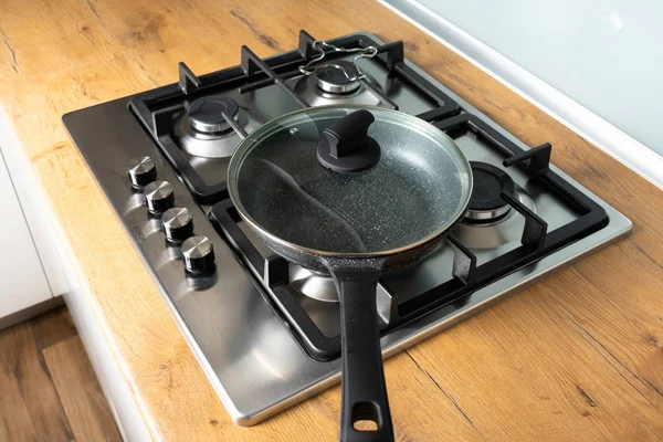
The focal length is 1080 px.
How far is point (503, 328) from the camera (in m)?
1.143
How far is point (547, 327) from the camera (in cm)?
114.4
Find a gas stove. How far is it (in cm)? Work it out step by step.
Location: (288, 301)
Edge pixels: (112, 203), (629, 230)
Apparent size = sqrt((629 - 112)**2 + (230 - 203)**2) = 518 px
Actual size ~ 59.1 cm
Distance from the camera = focal length * actual size / apparent size = 1080 * 59.1 / 518 = 123.2 cm
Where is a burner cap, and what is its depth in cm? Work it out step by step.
Location: (488, 192)
Edge pixels: (485, 221), (492, 166)
Apparent size = sqrt((492 - 485)**2 + (221 - 166)**2) = 55 px
Actual size ~ 6.4 cm
Distance from the camera = focal length * actual size / apparent size = 1080 * 6.4 / 55 = 125.7 cm
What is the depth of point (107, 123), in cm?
138.4
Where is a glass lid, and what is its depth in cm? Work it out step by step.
Location: (349, 181)
Edge pixels: (228, 177), (471, 183)
Apparent size = sqrt((471 - 228)**2 + (183 - 177)**2) = 243 px
Actual size ~ 26.2 cm
Distance from the camera = focal length * actual size / apparent size = 1080 * 26.2 / 243 = 116.4 cm
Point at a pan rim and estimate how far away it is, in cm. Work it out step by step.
Location: (346, 254)
Edge pixels: (229, 192), (472, 186)
Apparent size = sqrt((472 - 229)**2 + (192 - 186)**2) = 243 px
Actual size ~ 25.3 cm
Distance from the camera = focal length * actual size / apparent size = 1080 * 25.3 / 243 = 112.4 cm
